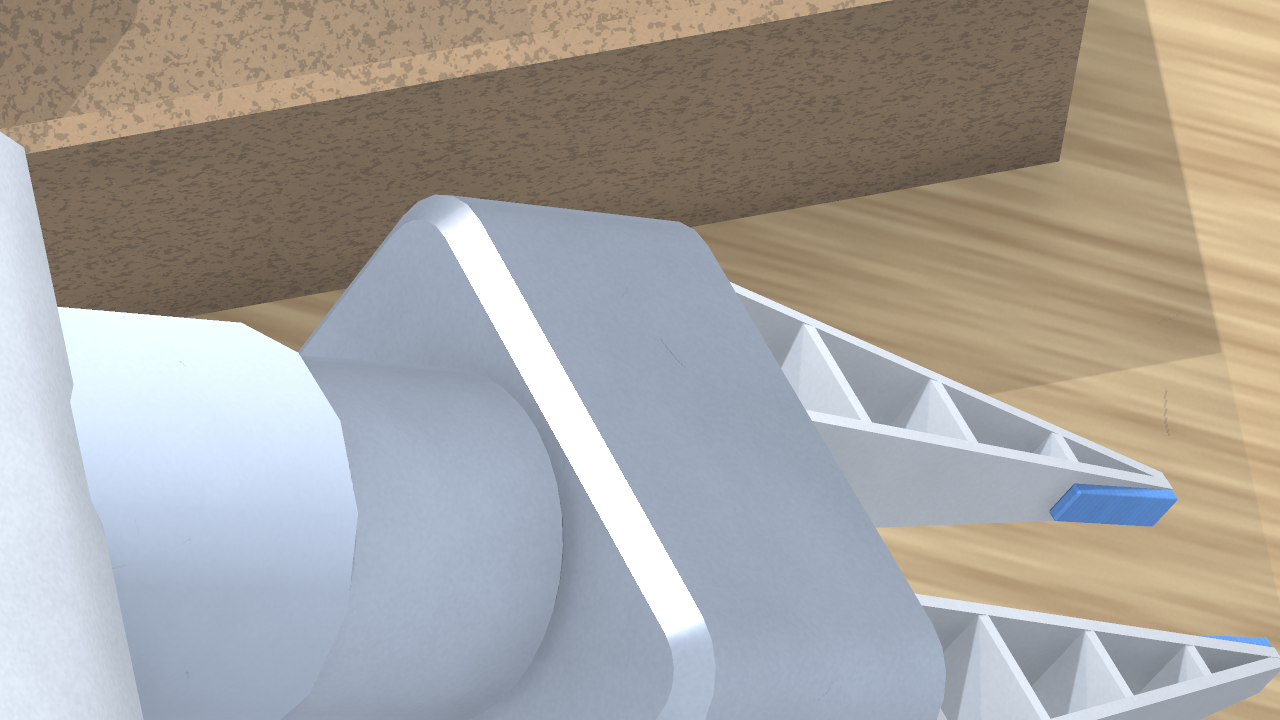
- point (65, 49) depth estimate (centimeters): 101.1
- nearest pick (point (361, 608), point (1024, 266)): point (361, 608)
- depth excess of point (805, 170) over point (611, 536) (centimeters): 31.6
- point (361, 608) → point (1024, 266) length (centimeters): 37.9
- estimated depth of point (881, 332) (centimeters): 99.2
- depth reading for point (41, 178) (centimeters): 89.6
